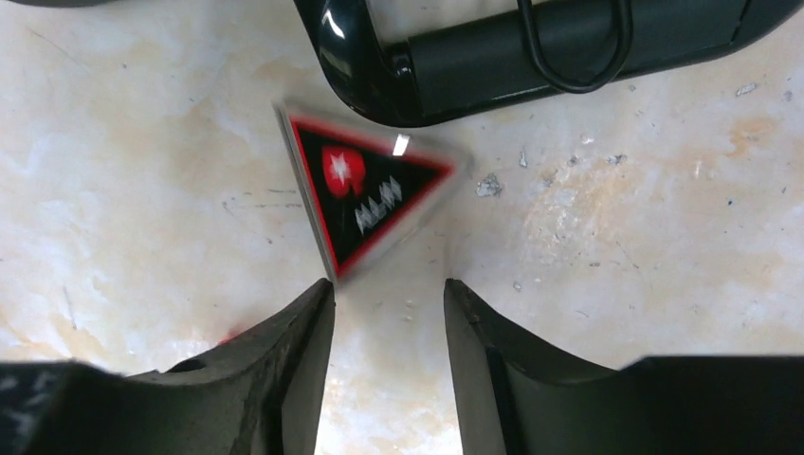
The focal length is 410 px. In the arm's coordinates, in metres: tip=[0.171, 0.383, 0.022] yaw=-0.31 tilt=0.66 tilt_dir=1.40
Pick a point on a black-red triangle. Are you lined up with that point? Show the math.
Black-red triangle: at (411, 172)
Spot straight below the gripper: (393, 279)
Error right in the picture ≈ 0.007 m
Error up in the picture ≈ 0.041 m
Picture right, in the arm's axes = (cos(yaw), sin(yaw)) = (cos(-0.31), sin(-0.31)) = (0.952, -0.305)
Picture up, in the arm's axes = (-sin(yaw), cos(yaw)) = (0.305, 0.952)
Move = error right · picture right + error up · picture up = 0.007 · (0.952, -0.305) + 0.041 · (0.305, 0.952) = (0.019, 0.037) m
Goal = tip + move = (0.171, 0.383) + (0.019, 0.037) = (0.190, 0.420) m
Distance to move = √(0.019² + 0.037²) = 0.042 m
Lined up (within 0.02 m)? 0.042 ≥ 0.02, so no
